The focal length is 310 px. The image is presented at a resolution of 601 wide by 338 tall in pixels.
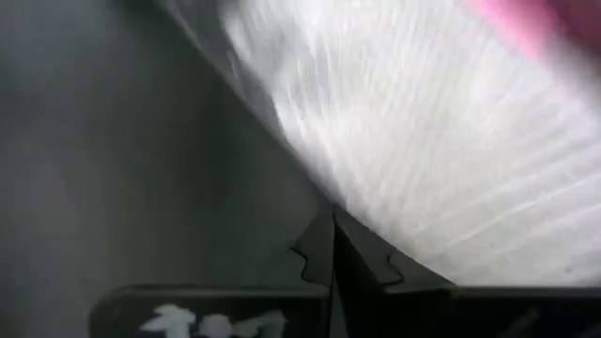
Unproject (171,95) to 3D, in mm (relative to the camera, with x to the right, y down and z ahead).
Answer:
(-90, -52, 209)

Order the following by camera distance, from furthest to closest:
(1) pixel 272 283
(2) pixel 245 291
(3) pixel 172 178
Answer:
(3) pixel 172 178, (1) pixel 272 283, (2) pixel 245 291

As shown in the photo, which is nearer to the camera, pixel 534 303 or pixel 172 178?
pixel 534 303

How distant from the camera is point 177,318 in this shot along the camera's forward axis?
3.6 cm

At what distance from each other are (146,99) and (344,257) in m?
0.185

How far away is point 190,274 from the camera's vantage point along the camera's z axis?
0.617 feet

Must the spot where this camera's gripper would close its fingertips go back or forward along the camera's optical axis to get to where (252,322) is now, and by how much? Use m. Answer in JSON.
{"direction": "back", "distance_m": 0.073}

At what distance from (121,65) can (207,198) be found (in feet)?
0.367

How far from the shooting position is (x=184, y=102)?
0.209 meters

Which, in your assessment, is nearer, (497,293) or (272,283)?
(497,293)

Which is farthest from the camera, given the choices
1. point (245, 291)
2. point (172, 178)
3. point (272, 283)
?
point (172, 178)

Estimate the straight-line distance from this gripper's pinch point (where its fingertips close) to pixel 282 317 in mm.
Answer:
75

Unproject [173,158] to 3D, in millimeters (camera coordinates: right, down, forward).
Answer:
(-85, -8, 202)

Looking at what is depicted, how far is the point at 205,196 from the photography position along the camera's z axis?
19.7 centimetres

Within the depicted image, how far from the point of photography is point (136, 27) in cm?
21.2

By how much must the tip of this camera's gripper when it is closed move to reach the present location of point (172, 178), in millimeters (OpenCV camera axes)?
(-95, -13, 90)

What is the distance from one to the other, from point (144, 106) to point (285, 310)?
0.690 feet

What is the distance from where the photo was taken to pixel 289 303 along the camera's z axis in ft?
0.114

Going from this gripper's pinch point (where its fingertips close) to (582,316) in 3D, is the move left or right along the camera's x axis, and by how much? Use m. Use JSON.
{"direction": "right", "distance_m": 0.022}

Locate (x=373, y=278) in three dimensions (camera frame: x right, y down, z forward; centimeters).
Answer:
(1.5, 2.2, 6.2)

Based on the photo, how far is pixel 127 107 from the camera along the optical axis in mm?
205

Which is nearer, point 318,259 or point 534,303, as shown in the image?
point 534,303

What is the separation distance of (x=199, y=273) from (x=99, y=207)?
0.261ft

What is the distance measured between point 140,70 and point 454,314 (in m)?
0.233

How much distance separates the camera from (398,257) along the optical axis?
6.9 cm

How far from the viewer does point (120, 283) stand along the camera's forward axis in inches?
7.44
